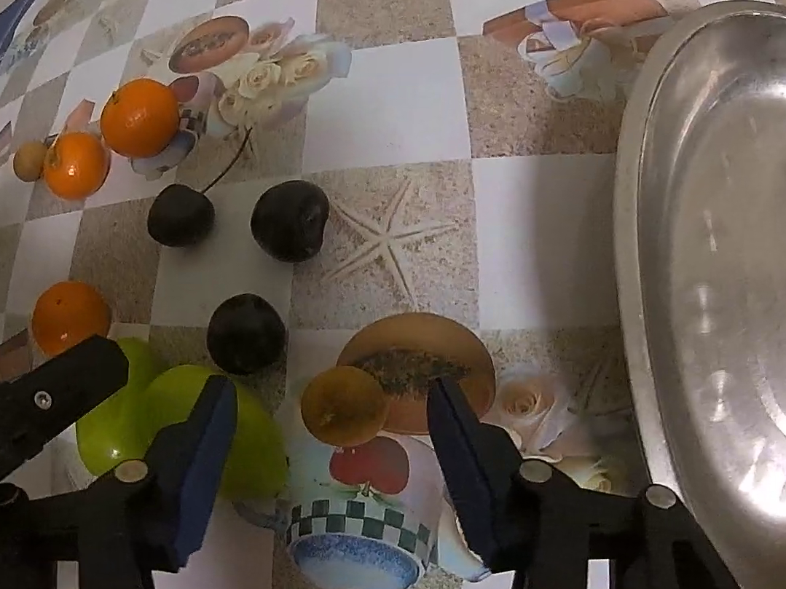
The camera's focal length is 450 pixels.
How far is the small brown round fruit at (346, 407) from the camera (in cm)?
13.2
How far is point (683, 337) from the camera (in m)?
0.108
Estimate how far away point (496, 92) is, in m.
0.154
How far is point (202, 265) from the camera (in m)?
0.180
